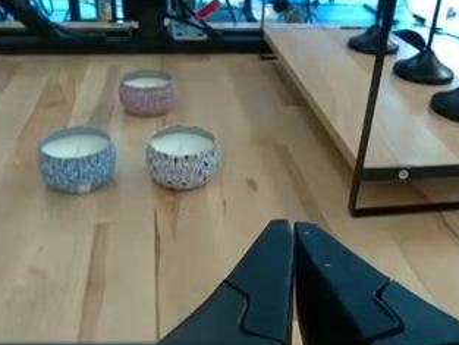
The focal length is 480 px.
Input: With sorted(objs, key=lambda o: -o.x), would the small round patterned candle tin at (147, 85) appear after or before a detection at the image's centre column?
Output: After
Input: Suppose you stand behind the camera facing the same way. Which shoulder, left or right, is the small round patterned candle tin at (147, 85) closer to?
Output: Left
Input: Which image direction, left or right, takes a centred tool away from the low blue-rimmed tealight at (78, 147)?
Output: Right
